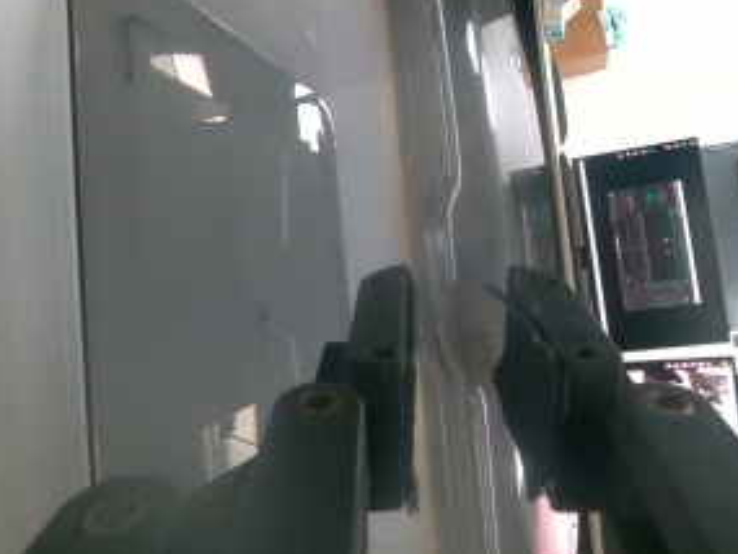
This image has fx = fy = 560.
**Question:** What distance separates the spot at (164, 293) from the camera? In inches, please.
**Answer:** about 7.0 inches

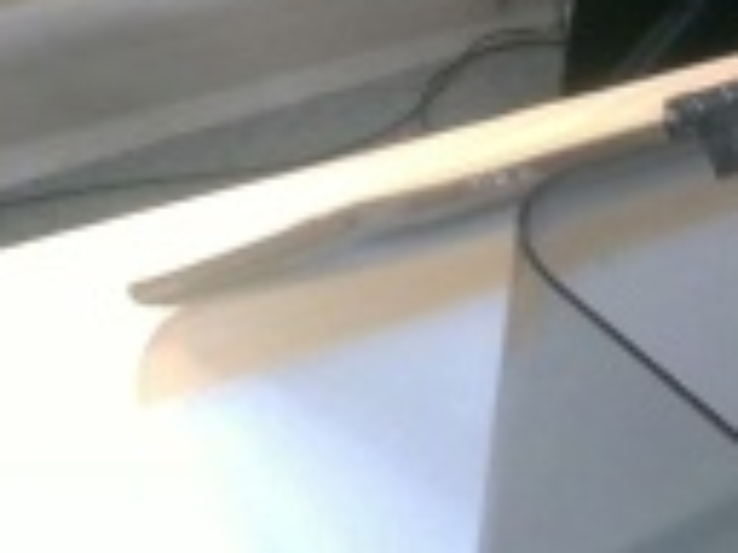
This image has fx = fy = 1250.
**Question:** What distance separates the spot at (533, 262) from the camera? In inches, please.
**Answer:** about 6.6 inches

